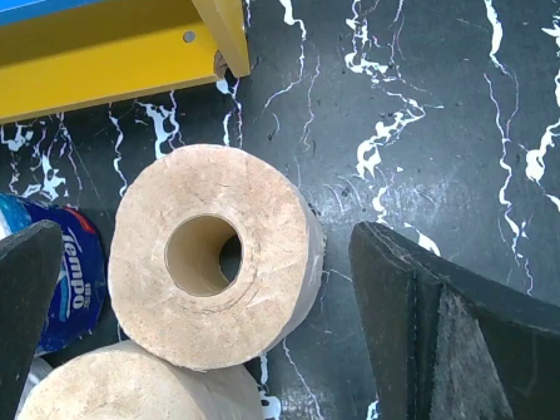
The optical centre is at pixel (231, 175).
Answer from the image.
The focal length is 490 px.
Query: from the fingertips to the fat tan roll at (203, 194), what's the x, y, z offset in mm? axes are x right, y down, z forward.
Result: (-6, -7, 105)
